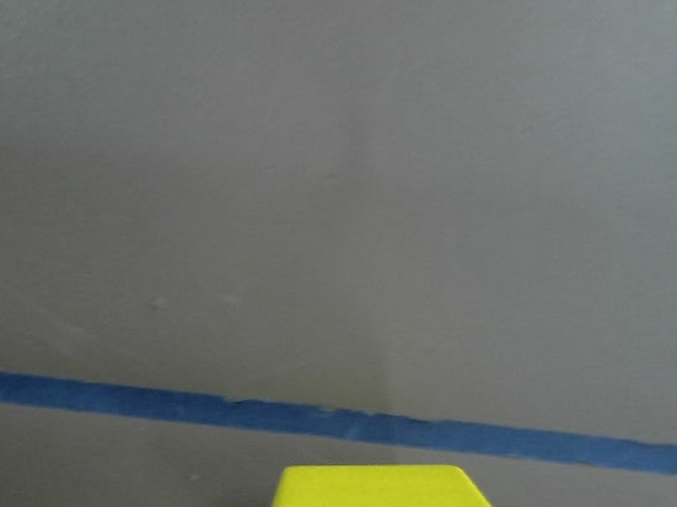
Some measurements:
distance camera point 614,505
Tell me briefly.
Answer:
In camera coordinates, point 614,505 has a depth of 17.3 centimeters.
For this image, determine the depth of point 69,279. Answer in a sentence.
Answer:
From the viewpoint of this photo, point 69,279 is 17.8 centimeters away.
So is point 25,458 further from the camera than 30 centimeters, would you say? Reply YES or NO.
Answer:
NO
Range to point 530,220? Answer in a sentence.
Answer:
The estimated depth of point 530,220 from the camera is 17.9 centimeters.
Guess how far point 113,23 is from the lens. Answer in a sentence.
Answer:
The distance between the camera and point 113,23 comes out to 18.4 centimeters.
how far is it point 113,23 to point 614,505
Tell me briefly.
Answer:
As the crow flies, point 113,23 to point 614,505 is 21.8 centimeters.
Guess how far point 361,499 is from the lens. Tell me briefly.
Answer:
Point 361,499 has a depth from the camera of 13.2 centimeters.
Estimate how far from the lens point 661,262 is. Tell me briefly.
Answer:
Point 661,262 has a depth from the camera of 17.8 centimeters.
